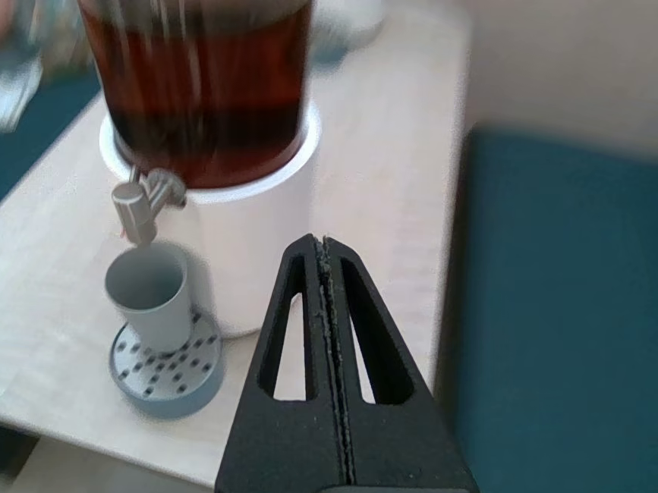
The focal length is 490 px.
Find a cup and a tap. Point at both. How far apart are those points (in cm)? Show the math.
Cup: pixel (148, 290), depth ≈ 48.6 cm
Tap: pixel (141, 198), depth ≈ 37.5 cm
Offset in the image plane ≈ 7.8 cm
Depth offset = 48.6 − 37.5 = 11.1 cm
Straight-line distance = √(offset in the image plane² + depth offset²) = √(7.8² + 11.1²) = 13.6 cm
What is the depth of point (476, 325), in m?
0.968
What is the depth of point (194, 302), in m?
0.544
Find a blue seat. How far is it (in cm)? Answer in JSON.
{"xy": [607, 437], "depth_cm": 82.4}
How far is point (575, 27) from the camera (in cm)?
113.3
